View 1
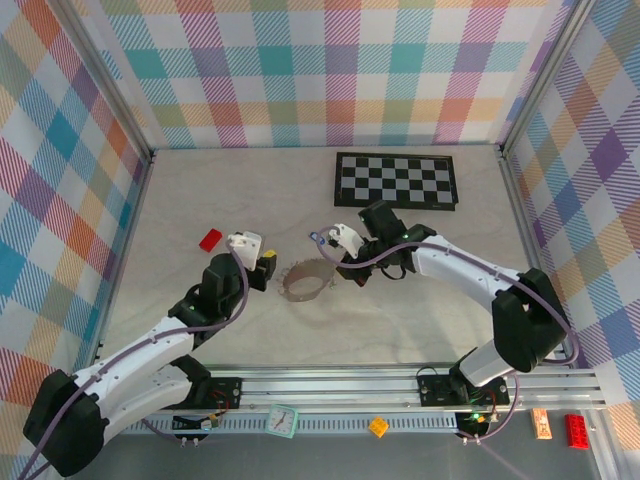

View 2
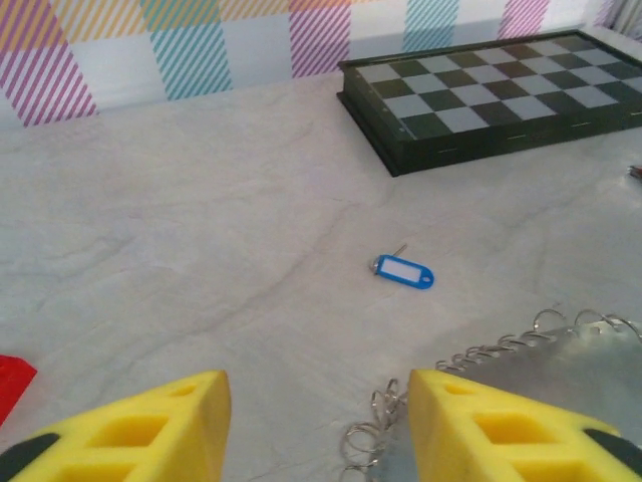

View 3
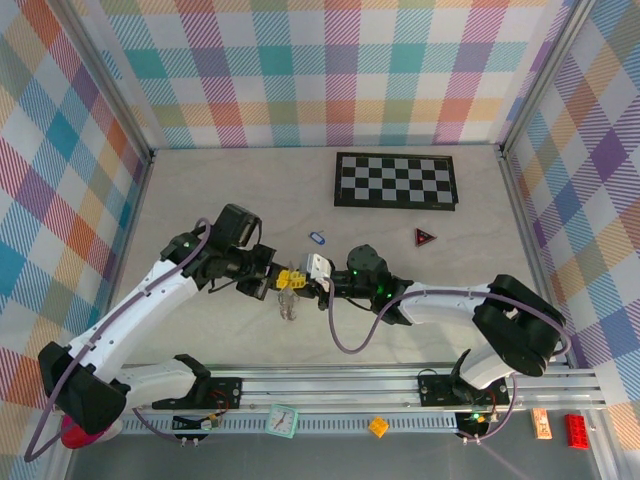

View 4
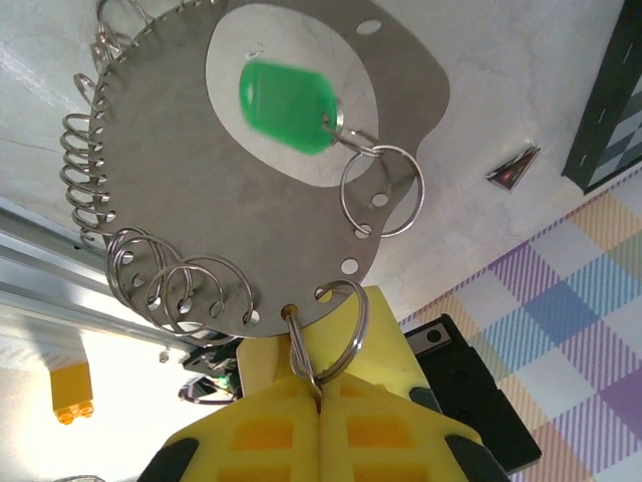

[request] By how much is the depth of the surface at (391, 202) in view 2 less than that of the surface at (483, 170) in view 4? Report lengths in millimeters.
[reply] 67
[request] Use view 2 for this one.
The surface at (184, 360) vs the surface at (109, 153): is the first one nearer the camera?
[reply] Yes.
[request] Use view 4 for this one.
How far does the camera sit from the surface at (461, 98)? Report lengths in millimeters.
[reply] 334
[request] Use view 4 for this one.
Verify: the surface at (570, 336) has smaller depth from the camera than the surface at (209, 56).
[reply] No.
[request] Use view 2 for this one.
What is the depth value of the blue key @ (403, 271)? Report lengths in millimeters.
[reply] 313
